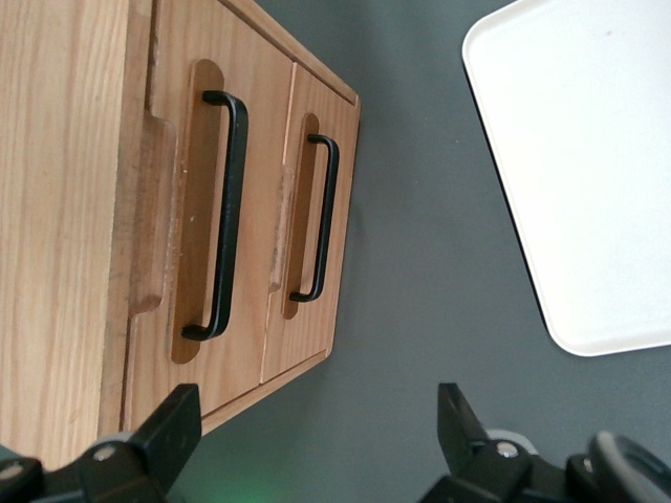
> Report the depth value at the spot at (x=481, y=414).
Depth: 47.4 centimeters.
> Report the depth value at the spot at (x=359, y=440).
Depth: 54.1 centimeters.
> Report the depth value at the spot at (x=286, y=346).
Depth: 42.9 centimeters.
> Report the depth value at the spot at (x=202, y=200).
Depth: 28.0 centimeters.
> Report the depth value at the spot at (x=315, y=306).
Depth: 47.9 centimeters.
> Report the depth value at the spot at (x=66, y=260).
Depth: 24.1 centimeters.
